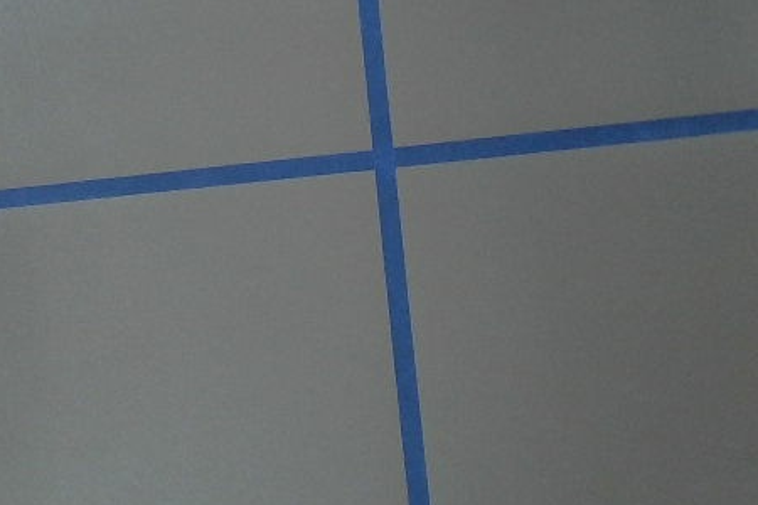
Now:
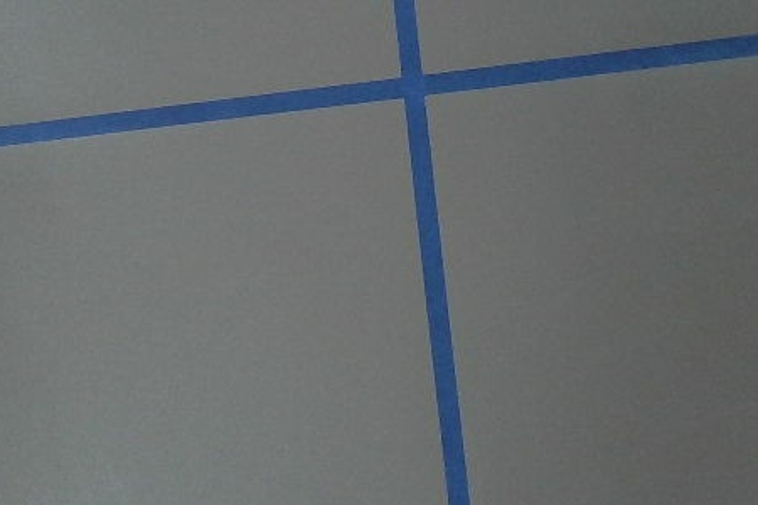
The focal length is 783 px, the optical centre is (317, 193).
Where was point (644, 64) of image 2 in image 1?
[608, 141]
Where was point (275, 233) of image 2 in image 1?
[249, 299]
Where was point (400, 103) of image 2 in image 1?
[371, 174]
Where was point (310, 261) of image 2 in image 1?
[283, 328]
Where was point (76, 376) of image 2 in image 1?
[56, 434]
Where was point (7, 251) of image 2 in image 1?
out of view
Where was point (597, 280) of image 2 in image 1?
[561, 351]
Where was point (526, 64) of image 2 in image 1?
[493, 139]
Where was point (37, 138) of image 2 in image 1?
[22, 203]
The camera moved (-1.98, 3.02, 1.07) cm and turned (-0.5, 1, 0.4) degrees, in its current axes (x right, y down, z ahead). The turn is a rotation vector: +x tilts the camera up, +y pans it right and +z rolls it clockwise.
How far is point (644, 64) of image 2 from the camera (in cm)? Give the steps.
Match in image 1: (608, 141)
Lens distortion: small
Without the rotation = (608, 141) rotated by (0.5, -1, -0.4) degrees = (592, 133)
Shift in y = 133 - 64 = 69 px
Pixels from centre = 133 - 193 = -60 px
Depth = (focal length * move down - pixels from centre * move ahead) / shift = (783 * 3.02 - (-60) * 1.07) / 69 = (2364.66 - (-64.2)) / 69 = 2428.86 / 69 = 35.2 cm
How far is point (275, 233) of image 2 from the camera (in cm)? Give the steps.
Match in image 1: (249, 299)
Lens distortion: small
Without the rotation = (249, 299) rotated by (0.5, -1, -0.4) degrees = (236, 293)
Shift in y = 293 - 233 = 60 px
Pixels from centre = 293 - 193 = 100 px
Depth = (focal length * move down - pixels from centre * move ahead) / shift = (783 * 3.02 - 100 * 1.07) / 60 = (2364.66 - 107) / 60 = 2257.66 / 60 = 37.6 cm
